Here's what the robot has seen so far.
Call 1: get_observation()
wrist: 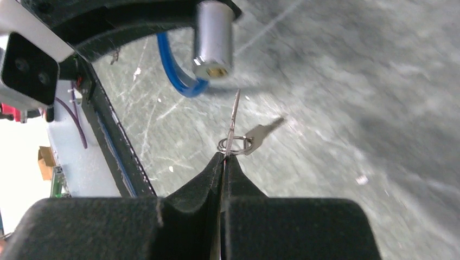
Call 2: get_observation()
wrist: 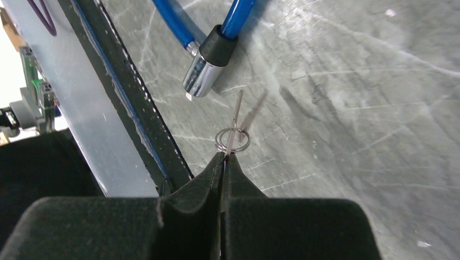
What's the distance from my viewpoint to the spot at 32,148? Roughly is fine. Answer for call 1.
~259cm.

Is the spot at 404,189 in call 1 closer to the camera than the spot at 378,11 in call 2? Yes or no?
No.

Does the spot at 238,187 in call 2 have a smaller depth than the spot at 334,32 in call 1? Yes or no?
Yes.

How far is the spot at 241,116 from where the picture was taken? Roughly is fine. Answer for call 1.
~26cm.

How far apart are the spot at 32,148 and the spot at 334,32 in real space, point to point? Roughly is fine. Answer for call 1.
~336cm.

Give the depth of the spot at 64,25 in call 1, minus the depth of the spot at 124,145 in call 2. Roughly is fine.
-28cm.

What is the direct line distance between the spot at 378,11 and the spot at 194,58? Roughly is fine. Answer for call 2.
~12cm.

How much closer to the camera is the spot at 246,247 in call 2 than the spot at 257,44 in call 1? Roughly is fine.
20cm.

